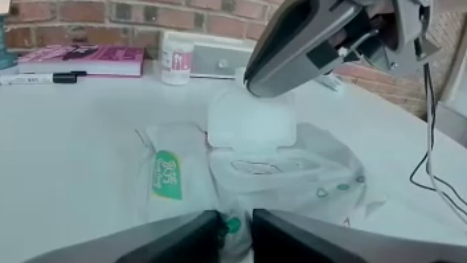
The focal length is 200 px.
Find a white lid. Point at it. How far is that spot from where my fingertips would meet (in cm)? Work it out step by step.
Where the fingertips would meet: pixel (247, 208), depth ≈ 11.0 cm
White lid: pixel (254, 127), depth ≈ 17.0 cm
Ahead = object depth - fingertip depth = 17.0 - 11.0 = 6.0 cm
Right of the fingertips ≈ 1.0 cm
Down from the fingertips ≈ -4.4 cm
Total distance = √(ahead² + right² + down²) = √(6.0² + 1.0² + (-4.4)²) = 7.5 cm
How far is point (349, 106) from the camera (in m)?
0.452
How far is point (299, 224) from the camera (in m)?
0.087
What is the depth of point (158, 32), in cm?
45.6
